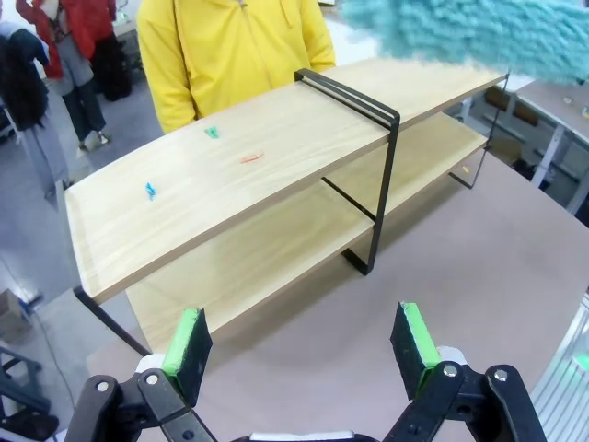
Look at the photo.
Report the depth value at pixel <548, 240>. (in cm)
Somewhere near 67.5 centimetres.

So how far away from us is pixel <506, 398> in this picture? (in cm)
7.5 centimetres, roughly.

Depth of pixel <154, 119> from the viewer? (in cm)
287.9 centimetres.

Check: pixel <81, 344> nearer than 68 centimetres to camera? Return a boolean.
False

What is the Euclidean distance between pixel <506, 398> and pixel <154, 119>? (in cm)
My estimate is 330.9 centimetres.

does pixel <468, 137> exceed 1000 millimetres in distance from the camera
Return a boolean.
False

